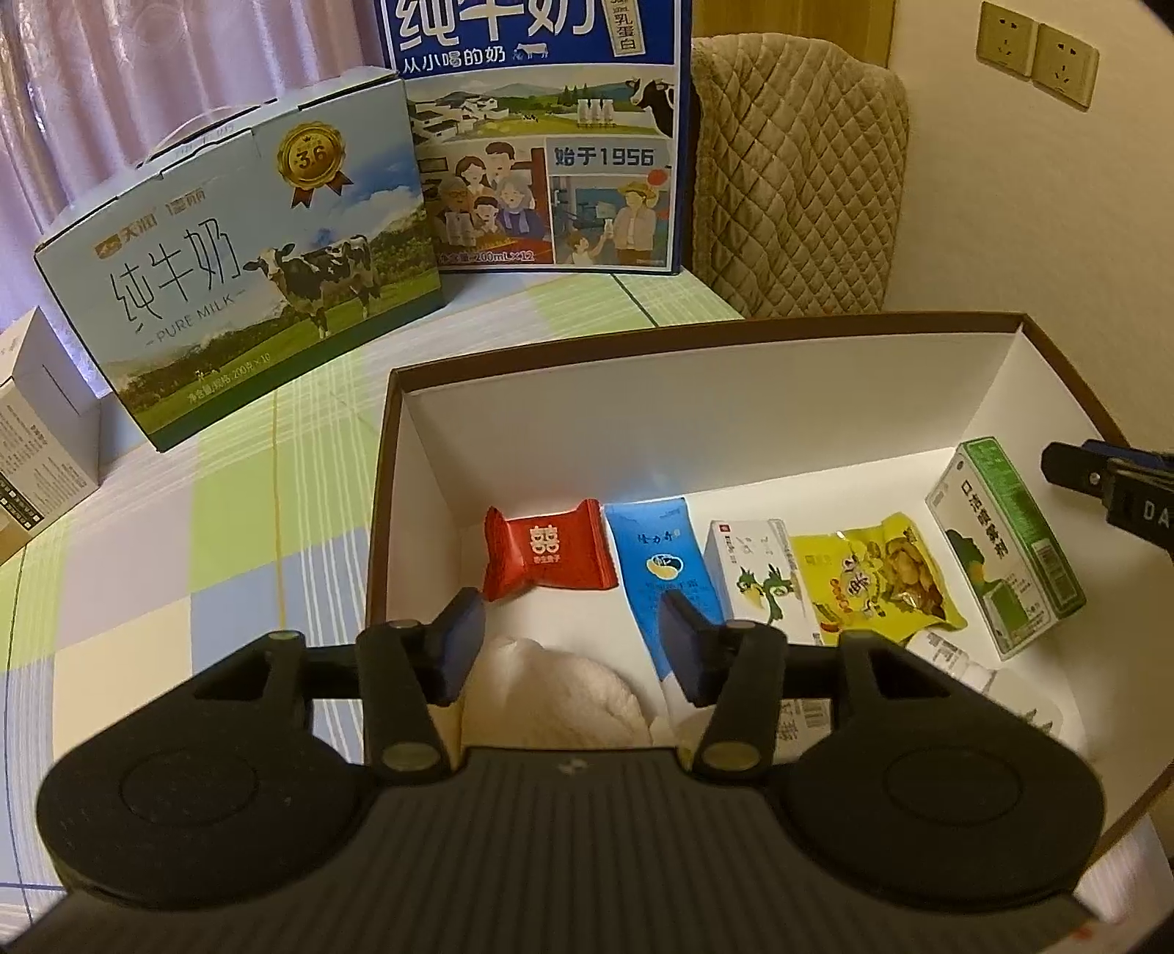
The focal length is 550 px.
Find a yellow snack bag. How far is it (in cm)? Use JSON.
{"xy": [874, 577], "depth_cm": 24.5}
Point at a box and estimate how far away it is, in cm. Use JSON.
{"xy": [266, 246], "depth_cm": 30.6}
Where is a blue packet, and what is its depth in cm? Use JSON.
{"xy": [658, 548], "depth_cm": 27.3}
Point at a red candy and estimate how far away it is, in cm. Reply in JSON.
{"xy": [560, 551], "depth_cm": 26.3}
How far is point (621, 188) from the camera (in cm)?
38.8
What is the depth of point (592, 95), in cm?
32.8
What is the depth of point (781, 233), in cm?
57.4
